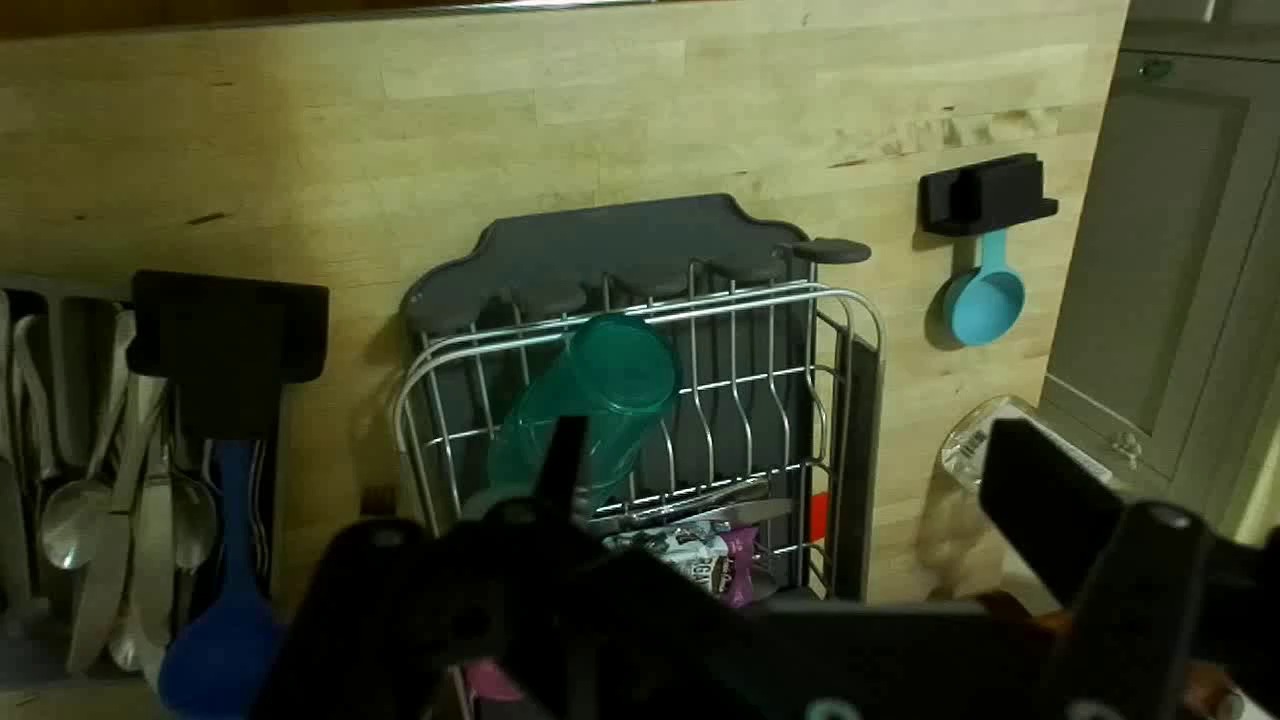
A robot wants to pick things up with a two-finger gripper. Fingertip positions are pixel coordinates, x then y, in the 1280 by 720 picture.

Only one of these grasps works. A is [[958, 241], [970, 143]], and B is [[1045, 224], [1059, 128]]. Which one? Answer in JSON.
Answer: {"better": "A", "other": "slips"}

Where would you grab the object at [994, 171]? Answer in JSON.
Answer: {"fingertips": [[987, 239], [1001, 129]]}

